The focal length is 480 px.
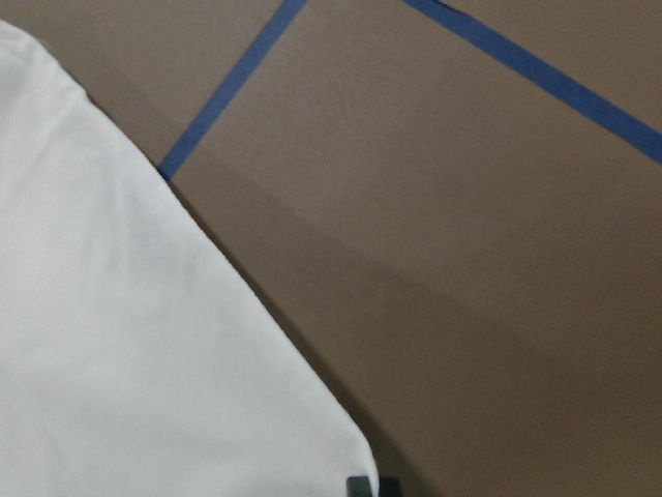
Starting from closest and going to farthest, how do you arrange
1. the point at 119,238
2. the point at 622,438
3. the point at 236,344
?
the point at 622,438, the point at 236,344, the point at 119,238

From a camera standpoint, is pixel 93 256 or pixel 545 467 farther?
pixel 93 256

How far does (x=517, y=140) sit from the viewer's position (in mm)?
202

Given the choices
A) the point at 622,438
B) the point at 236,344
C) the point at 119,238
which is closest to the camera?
the point at 622,438

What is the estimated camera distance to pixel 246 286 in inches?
8.55

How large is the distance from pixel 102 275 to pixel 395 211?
14.7cm

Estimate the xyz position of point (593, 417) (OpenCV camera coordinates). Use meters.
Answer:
(0.100, 0.066, 0.183)

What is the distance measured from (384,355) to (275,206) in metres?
0.084

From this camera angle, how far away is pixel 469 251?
7.92 inches

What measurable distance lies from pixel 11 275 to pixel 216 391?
0.132m

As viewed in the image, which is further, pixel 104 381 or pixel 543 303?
pixel 104 381

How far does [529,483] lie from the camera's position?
0.610 feet

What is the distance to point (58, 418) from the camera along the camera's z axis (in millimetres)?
236

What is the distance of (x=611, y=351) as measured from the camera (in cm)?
18.4

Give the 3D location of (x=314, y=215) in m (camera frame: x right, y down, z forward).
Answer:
(-0.008, -0.014, 0.218)

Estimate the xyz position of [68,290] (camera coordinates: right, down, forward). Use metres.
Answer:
(-0.133, 0.022, 0.242)

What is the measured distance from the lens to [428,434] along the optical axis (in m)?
0.196

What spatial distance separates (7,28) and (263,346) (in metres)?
0.240

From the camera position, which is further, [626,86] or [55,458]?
[55,458]

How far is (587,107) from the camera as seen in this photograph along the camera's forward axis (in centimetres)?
19.6

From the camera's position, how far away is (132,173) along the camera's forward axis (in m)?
0.241

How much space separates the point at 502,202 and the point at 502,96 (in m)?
0.046

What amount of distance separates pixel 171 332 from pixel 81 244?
0.224ft
